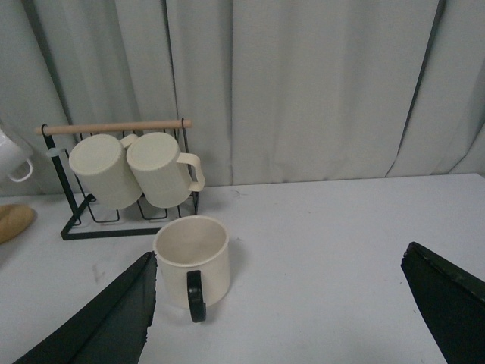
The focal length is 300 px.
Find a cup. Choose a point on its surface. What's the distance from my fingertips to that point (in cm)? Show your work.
Where the fingertips would meet: pixel (266, 253), depth ≈ 10.0 cm
Cup: pixel (191, 244), depth ≈ 44.0 cm
Ahead = object depth − fingertip depth = 44.0 − 10.0 = 34.0 cm
Right of the fingertips ≈ -8.3 cm
Down from the fingertips ≈ 6.3 cm
Distance = √(ahead² + right² + down²) = √(34.0² + (-8.3)² + 6.3²) = 35.6 cm
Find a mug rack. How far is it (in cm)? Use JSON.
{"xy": [177, 125], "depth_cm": 48.6}
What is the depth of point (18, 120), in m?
0.523
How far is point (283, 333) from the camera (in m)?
0.357
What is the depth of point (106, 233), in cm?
51.5
